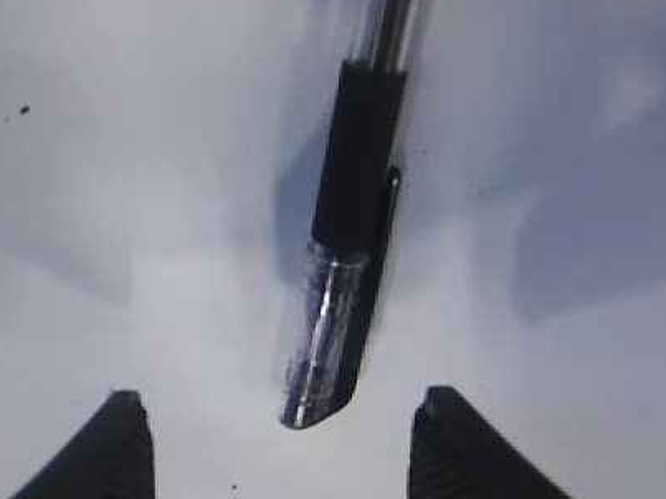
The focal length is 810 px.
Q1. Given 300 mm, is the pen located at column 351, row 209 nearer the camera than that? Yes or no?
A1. yes

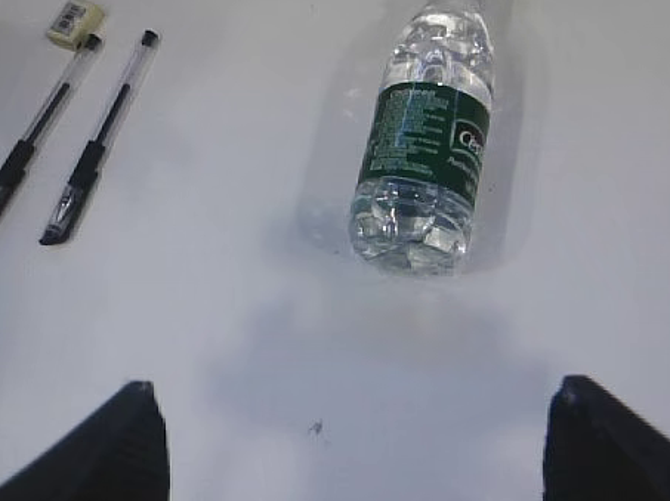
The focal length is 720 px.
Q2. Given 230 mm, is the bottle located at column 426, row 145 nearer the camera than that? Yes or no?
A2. no

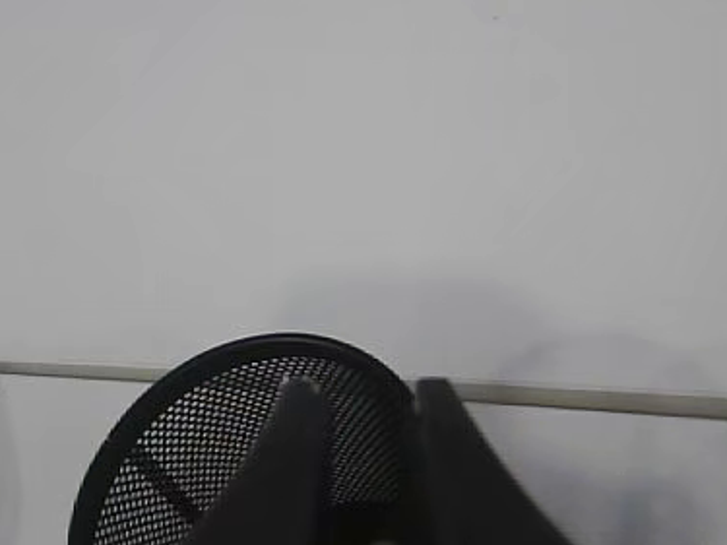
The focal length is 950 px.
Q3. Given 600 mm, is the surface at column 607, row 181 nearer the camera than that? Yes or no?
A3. yes

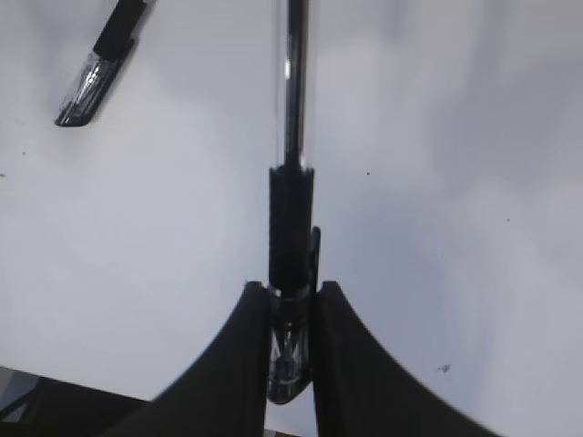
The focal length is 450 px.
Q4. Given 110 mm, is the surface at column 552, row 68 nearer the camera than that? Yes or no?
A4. no

